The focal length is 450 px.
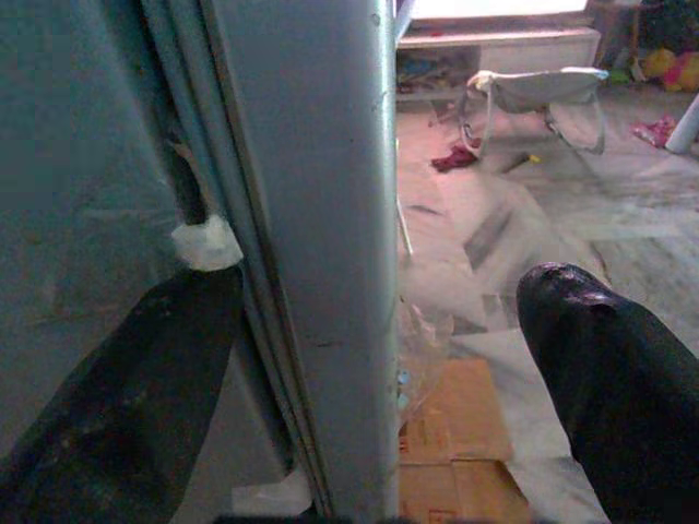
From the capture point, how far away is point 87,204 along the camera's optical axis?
0.270 feet

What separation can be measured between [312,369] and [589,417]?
0.075 metres

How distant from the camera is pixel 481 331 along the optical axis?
3.432ft

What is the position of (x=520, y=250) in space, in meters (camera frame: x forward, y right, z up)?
(1.202, 0.447, 0.025)

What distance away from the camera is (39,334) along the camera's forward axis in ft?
0.330

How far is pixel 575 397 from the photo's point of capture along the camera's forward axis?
0.258 feet

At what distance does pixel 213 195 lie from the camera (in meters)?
0.086

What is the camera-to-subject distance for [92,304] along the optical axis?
3.79 inches

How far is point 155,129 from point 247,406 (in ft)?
0.299

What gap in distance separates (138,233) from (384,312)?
0.211ft

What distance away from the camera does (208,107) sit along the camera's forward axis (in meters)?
0.077

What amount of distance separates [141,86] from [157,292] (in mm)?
36

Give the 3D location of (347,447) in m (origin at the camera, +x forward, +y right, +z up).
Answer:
(0.158, -0.003, -0.067)

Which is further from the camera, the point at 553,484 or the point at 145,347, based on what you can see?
the point at 553,484

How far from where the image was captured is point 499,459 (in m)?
0.895

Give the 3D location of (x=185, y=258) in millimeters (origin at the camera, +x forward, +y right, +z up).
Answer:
(88, -34, 0)

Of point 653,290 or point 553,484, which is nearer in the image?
point 553,484

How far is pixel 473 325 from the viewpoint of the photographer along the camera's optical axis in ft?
3.456

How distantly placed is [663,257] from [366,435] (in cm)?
130.4

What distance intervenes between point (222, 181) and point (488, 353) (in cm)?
101.5

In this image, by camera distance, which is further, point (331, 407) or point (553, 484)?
point (553, 484)

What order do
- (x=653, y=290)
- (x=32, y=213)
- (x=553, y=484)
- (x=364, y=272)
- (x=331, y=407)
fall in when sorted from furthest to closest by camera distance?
(x=653, y=290) → (x=553, y=484) → (x=331, y=407) → (x=364, y=272) → (x=32, y=213)

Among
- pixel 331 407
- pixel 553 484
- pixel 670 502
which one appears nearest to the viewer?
pixel 670 502
